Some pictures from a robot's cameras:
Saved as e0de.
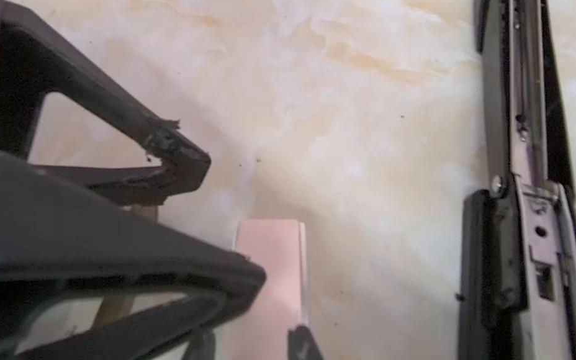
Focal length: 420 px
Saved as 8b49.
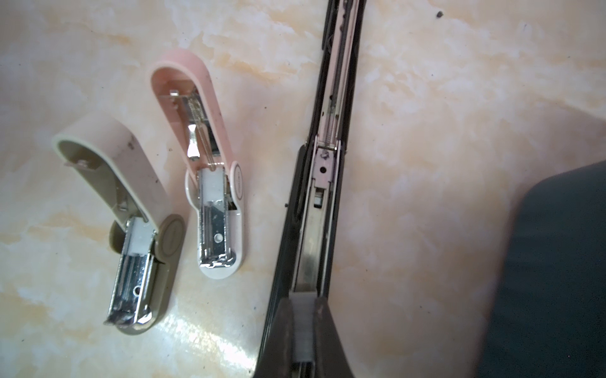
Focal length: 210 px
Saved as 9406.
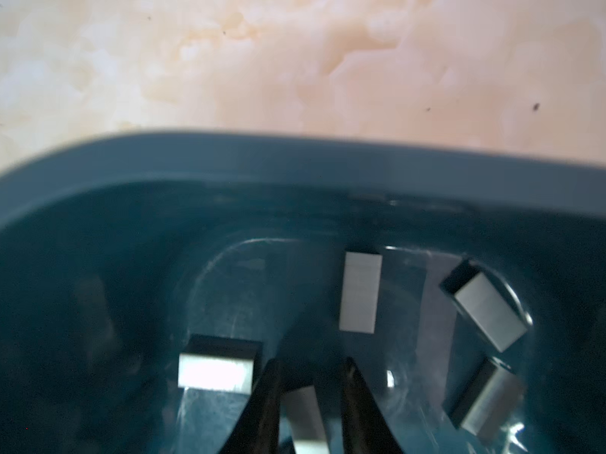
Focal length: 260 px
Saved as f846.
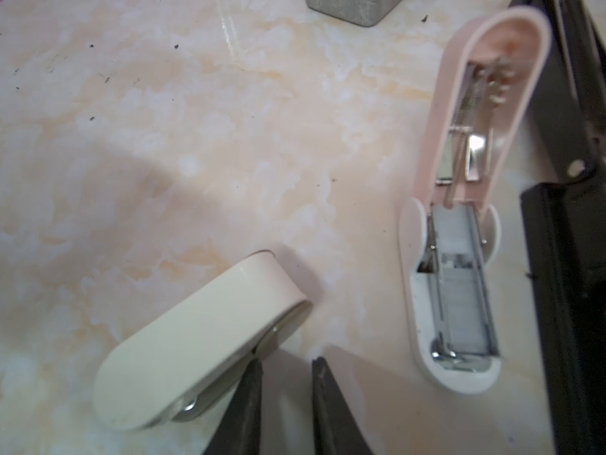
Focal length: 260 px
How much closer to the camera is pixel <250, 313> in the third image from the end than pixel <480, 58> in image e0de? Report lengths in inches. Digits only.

3.4

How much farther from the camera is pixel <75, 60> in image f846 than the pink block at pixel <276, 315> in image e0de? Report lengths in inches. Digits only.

2.9

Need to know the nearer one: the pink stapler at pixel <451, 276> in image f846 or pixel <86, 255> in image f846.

pink stapler at pixel <451, 276> in image f846

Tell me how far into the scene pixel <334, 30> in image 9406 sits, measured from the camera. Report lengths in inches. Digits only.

3.6

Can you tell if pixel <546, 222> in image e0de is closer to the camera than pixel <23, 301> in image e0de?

no

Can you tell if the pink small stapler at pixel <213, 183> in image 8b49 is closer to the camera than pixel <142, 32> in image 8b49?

yes

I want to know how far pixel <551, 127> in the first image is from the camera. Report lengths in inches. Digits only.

6.7

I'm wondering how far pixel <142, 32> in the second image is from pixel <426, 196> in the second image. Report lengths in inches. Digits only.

9.5

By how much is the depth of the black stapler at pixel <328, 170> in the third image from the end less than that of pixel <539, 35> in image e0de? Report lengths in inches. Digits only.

2.6

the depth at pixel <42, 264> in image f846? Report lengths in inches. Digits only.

4.9

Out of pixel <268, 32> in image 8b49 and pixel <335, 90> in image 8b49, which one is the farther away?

pixel <268, 32> in image 8b49

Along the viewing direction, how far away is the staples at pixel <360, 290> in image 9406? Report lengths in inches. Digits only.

3.5

